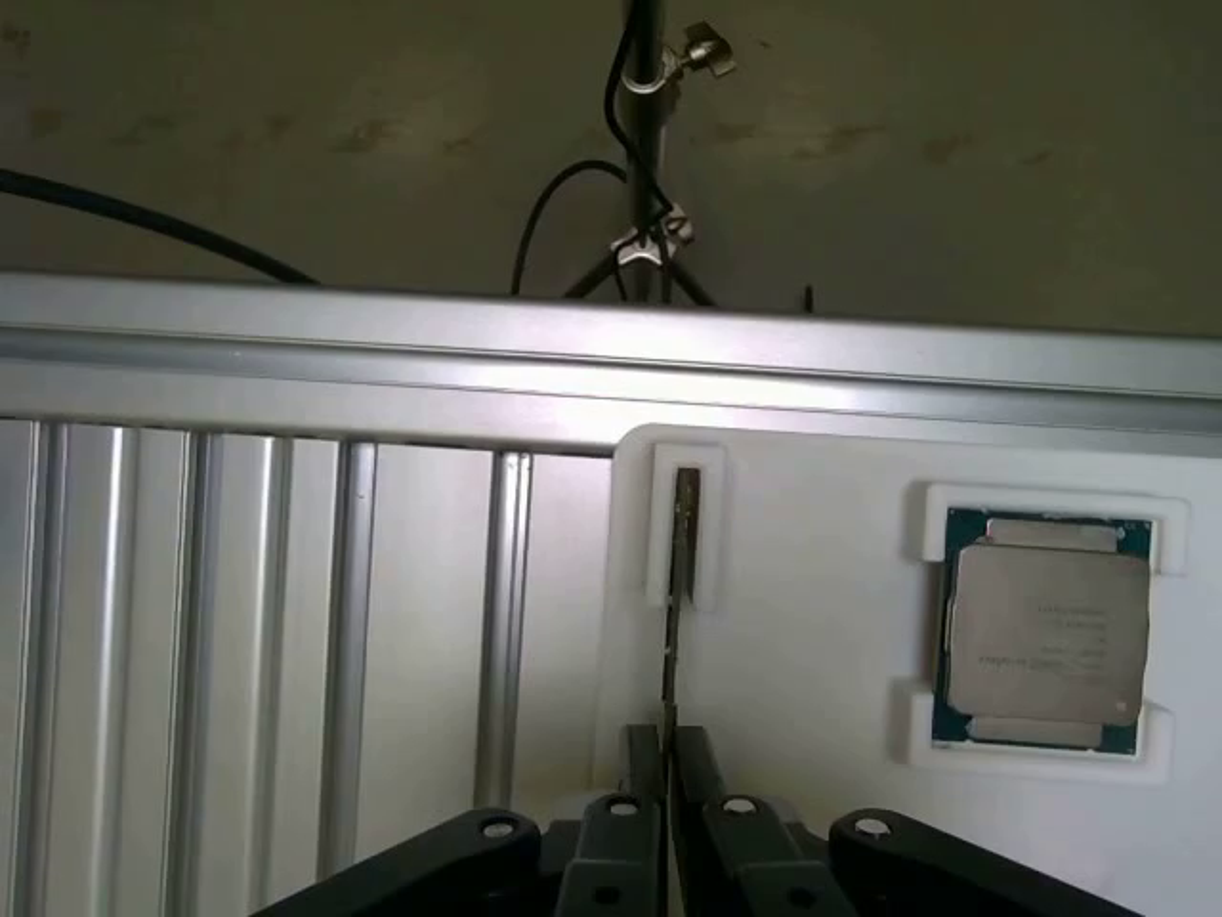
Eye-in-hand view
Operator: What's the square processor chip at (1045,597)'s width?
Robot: 4.4cm
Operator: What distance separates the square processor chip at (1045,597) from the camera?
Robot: 16.5cm
